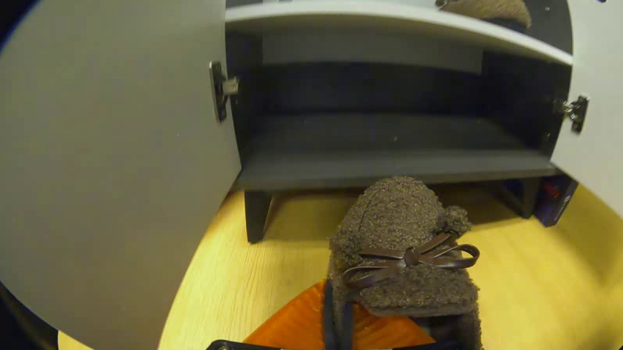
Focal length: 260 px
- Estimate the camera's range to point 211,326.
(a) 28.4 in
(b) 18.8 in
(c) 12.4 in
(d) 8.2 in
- d
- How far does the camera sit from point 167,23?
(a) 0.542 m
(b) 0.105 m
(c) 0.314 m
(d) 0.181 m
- b
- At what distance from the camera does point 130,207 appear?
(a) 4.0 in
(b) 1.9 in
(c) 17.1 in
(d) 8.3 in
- a
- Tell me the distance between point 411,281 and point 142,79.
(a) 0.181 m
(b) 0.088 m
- a
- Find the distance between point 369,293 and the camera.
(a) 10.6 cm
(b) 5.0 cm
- a
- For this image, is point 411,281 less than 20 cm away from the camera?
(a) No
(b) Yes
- b
